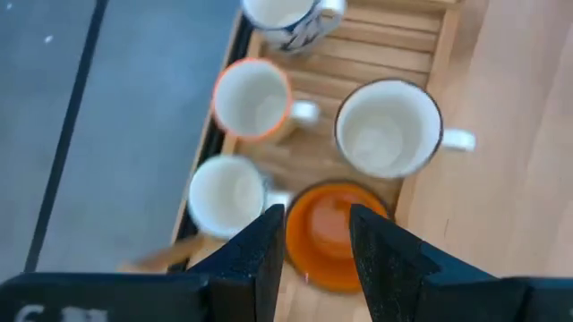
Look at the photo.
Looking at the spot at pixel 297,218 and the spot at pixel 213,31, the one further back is the spot at pixel 213,31.
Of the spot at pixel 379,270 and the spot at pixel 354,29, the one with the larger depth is the spot at pixel 354,29.
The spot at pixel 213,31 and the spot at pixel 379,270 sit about one hundred forty-seven centimetres from each other.
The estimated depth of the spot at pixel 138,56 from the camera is one hundred forty-three centimetres.
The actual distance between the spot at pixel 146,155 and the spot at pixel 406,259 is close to one hundred fifty centimetres.
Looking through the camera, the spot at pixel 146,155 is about one hundred thirty-nine centimetres away.
